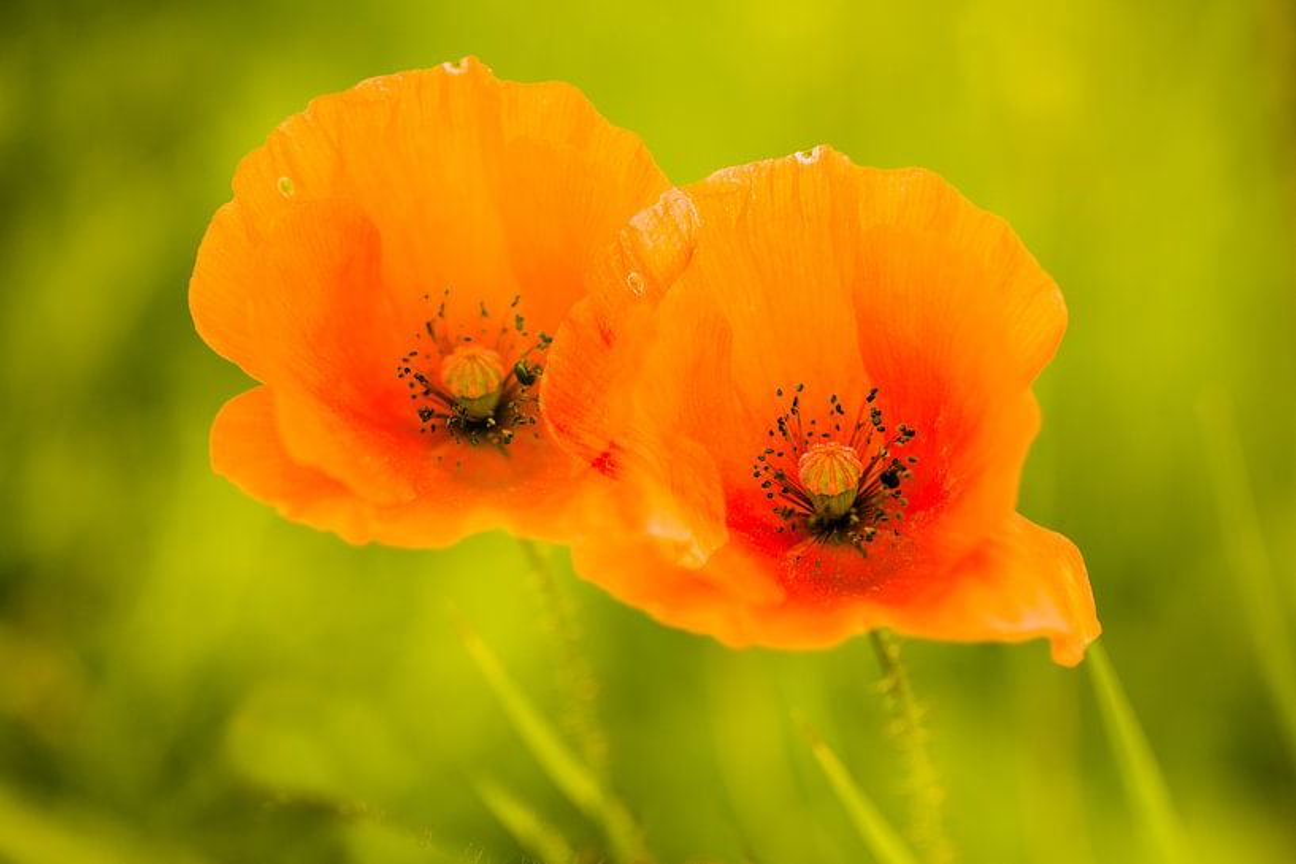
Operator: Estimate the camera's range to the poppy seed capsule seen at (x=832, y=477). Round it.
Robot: 30 cm from the camera.
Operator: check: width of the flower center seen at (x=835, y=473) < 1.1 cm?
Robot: No
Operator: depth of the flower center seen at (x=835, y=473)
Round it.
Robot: About 30 cm.
